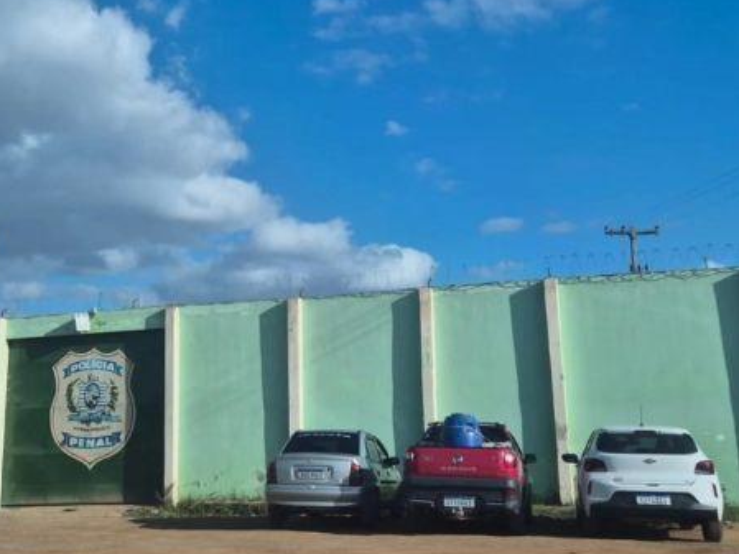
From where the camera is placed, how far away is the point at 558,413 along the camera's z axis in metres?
16.4

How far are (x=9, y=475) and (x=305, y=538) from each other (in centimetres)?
995

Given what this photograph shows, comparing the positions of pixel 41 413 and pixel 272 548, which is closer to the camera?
pixel 272 548

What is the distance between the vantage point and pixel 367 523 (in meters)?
13.8

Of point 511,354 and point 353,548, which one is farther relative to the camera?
point 511,354

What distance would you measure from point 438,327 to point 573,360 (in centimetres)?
255

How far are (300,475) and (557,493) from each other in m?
5.27

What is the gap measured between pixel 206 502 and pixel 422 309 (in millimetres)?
5522

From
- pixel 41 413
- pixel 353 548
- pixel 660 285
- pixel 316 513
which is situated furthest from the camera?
pixel 41 413

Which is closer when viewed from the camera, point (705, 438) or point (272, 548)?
point (272, 548)

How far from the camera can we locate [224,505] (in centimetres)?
1748

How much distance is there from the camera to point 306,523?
47.7ft

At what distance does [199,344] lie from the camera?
18.9 m

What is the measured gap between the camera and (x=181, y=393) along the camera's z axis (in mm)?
18796

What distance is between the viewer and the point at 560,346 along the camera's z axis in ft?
54.8

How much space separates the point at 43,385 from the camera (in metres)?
19.9

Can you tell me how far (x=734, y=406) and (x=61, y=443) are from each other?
13278mm

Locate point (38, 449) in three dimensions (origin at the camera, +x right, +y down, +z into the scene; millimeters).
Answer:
(-7039, 3677, 19667)

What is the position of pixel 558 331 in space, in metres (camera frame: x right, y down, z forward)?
(3.40, 0.98, 16.73)

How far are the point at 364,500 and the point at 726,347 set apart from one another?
7055 mm

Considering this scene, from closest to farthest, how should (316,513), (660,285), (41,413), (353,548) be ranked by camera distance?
1. (353,548)
2. (316,513)
3. (660,285)
4. (41,413)

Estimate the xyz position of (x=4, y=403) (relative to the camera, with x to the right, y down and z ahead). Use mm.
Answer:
(-7898, 2740, 19935)

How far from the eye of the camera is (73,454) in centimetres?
1942
